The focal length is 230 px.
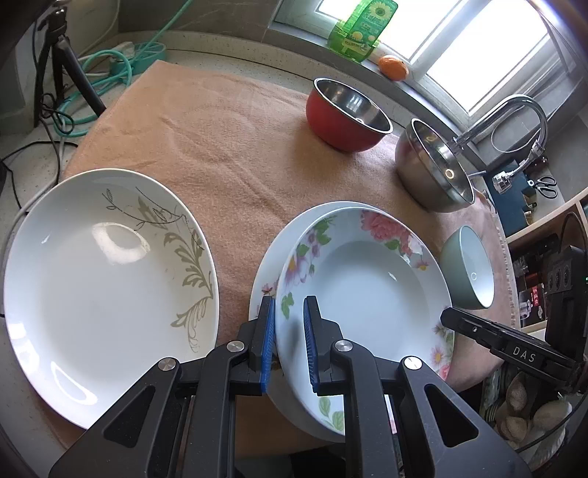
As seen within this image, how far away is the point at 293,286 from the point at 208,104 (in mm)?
226

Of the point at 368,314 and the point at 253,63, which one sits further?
the point at 253,63

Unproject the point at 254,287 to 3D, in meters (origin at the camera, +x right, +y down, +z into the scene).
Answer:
(-0.021, 0.026, 0.135)

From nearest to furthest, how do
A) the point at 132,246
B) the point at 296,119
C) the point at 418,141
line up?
the point at 132,246, the point at 418,141, the point at 296,119

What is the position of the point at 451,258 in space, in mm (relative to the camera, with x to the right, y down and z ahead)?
(184, 16, 209)

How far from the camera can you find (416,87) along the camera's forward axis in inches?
18.08

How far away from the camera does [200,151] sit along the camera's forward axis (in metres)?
0.186

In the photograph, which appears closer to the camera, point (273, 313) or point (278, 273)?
point (273, 313)

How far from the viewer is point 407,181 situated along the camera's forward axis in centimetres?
26.2

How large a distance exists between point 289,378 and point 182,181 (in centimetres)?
16.6

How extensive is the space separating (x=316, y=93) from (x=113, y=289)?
262 mm

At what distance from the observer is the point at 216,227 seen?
16.9cm

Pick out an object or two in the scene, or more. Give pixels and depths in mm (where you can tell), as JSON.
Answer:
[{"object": "pale green bowl", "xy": [466, 268]}, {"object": "steel bowl", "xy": [433, 168], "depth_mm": 212}, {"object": "deep floral plate", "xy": [368, 278], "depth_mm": 185}, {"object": "peach towel", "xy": [221, 139], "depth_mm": 199}, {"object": "faucet", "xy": [519, 100]}, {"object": "tripod", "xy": [78, 73]}]

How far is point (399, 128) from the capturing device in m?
0.466

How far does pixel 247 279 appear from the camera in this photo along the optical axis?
16.3 cm

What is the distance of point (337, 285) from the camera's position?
0.171 meters

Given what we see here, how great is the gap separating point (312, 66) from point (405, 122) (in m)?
0.276

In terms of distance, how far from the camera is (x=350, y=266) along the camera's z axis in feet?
0.588
